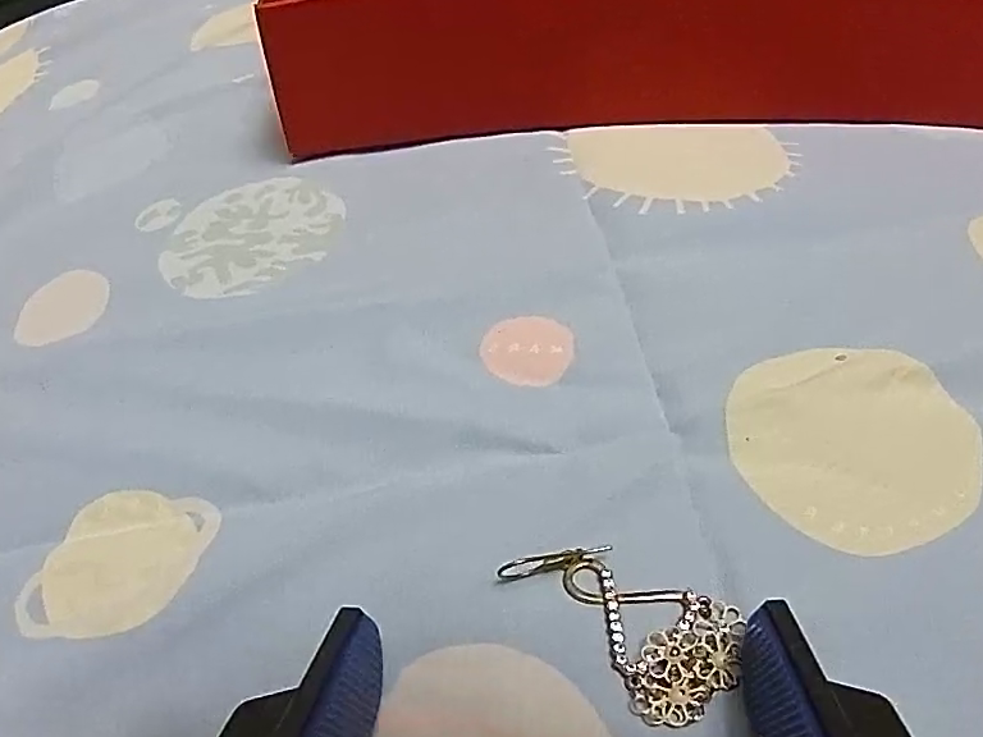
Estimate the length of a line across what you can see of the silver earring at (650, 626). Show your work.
True size ≈ 3.4 cm
Edges: (572, 549), (717, 692)
Size in pixels = √((717 − 572)² + (692 − 549)²) = 204 px
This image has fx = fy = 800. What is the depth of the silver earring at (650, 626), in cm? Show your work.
Distance from the camera = focal length × true size ÷ size in pixels = 800 × 3.4 ÷ 204 = 13.3 cm
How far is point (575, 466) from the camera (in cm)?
14.5
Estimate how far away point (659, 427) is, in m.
0.150
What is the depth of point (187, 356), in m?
0.163
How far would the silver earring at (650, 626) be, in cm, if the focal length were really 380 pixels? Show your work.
Distance from the camera = focal length × true size ÷ size in pixels = 380 × 3.4 ÷ 204 = 6.3 cm
